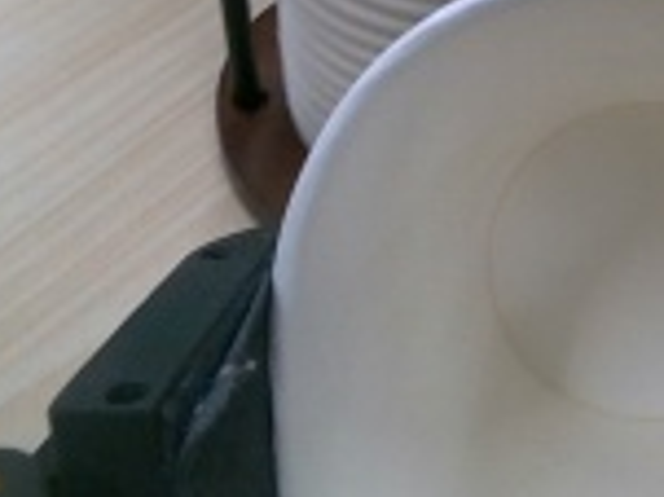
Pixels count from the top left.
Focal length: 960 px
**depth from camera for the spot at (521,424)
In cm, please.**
approx. 10.2 cm

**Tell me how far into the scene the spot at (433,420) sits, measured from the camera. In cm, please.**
approx. 9.7 cm

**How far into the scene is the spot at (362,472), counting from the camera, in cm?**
approx. 8.9 cm

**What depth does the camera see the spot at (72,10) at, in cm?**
approx. 27.5 cm

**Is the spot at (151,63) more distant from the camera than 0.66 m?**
no

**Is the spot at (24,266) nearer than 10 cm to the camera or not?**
no

